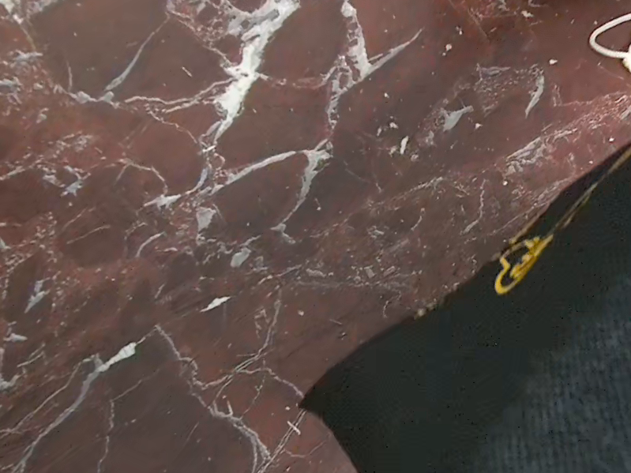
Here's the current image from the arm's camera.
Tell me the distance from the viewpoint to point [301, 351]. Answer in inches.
I'd say 12 in.
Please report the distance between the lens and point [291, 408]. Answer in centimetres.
Approximately 31 cm.
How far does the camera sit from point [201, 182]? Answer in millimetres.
Around 356 mm.
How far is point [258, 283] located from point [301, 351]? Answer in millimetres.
My estimate is 45 mm.
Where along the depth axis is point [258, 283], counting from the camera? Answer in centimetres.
About 33 cm.
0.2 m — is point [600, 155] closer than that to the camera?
No
